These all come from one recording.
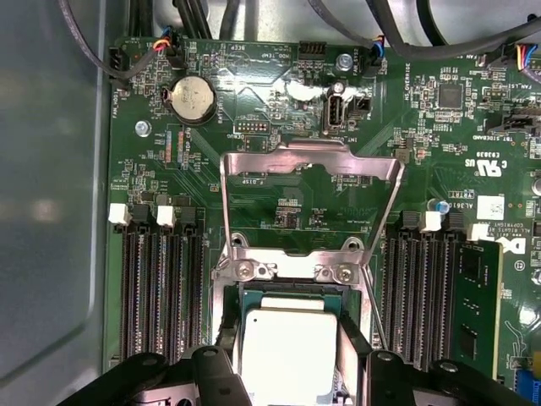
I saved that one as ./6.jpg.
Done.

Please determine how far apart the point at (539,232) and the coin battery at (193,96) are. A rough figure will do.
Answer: 18 cm
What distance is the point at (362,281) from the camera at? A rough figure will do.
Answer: 16 cm
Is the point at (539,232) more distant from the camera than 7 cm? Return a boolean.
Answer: true
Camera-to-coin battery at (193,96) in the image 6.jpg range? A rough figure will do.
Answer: 15 cm
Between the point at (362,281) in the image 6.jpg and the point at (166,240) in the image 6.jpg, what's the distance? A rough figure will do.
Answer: 9 cm
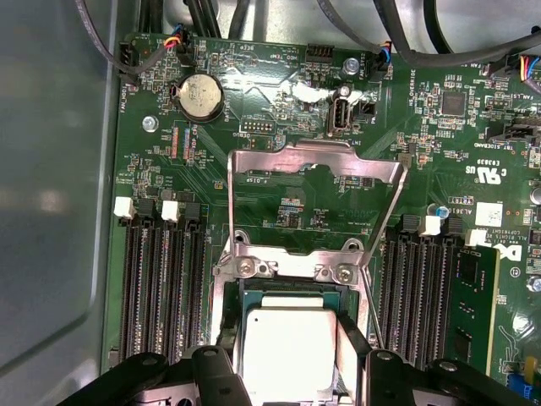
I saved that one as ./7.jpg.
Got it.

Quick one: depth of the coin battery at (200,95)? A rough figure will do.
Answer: 16 cm
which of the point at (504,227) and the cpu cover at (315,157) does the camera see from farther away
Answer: the point at (504,227)
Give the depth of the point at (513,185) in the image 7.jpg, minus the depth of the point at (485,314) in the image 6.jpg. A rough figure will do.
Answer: 3 cm
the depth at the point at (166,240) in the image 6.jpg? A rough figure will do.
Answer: 16 cm
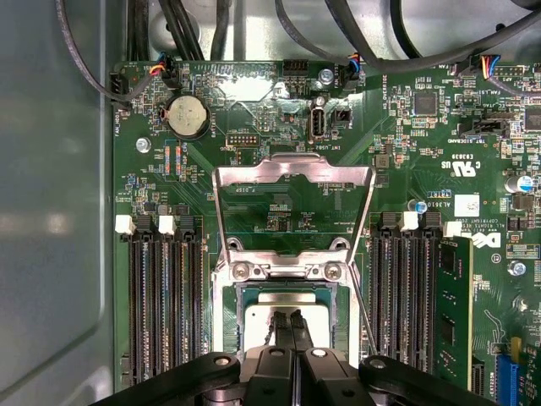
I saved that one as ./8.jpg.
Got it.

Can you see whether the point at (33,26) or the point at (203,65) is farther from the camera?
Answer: the point at (203,65)
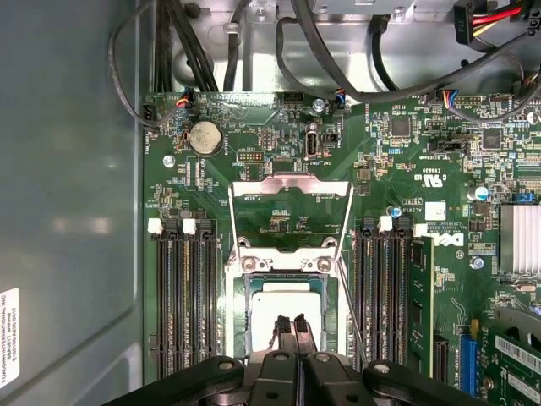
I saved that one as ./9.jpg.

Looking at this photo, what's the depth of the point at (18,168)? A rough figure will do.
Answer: 11 cm
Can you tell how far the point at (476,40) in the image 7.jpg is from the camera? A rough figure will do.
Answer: 17 cm
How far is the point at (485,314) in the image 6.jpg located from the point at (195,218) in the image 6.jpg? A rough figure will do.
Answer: 12 cm
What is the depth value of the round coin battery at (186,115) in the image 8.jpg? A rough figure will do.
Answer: 17 cm
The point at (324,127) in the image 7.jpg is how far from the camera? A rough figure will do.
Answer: 16 cm
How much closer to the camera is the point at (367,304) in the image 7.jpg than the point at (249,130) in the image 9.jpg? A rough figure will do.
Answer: 5 cm
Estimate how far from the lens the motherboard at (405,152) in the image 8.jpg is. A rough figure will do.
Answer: 17 cm
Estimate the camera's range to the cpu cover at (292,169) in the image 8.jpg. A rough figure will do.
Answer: 12 cm
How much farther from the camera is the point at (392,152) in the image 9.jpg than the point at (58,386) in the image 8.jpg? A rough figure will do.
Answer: 8 cm
